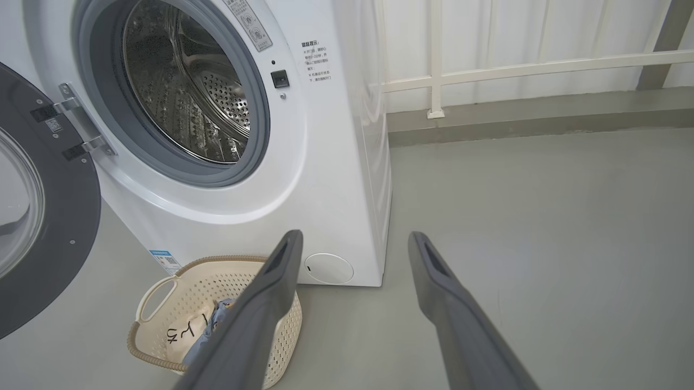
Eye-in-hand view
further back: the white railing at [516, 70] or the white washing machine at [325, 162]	The white railing.
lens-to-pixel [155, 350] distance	47.5 centimeters.
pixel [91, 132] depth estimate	46.5 centimeters.
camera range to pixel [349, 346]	50.2 centimeters.
